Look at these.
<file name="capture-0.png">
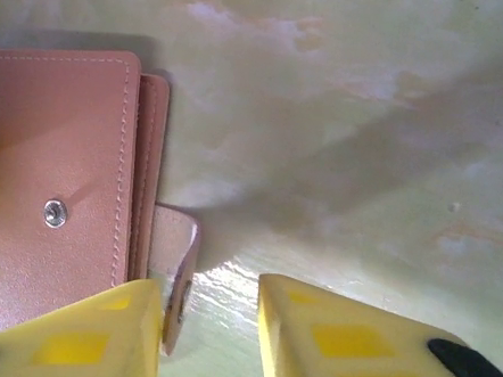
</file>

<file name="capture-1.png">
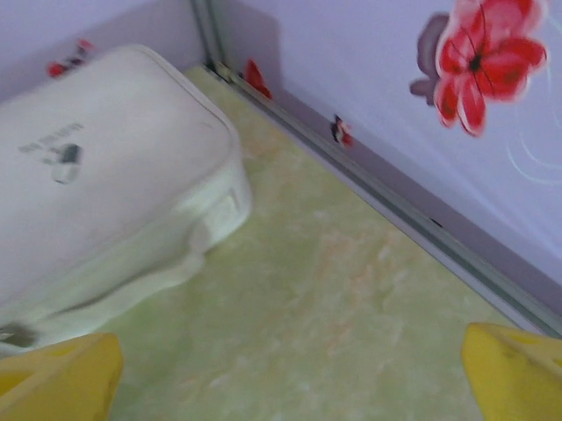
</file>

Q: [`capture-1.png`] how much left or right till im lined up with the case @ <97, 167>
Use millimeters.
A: left: 154 millimeters
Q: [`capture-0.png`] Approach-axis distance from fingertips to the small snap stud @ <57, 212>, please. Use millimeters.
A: 51 millimeters
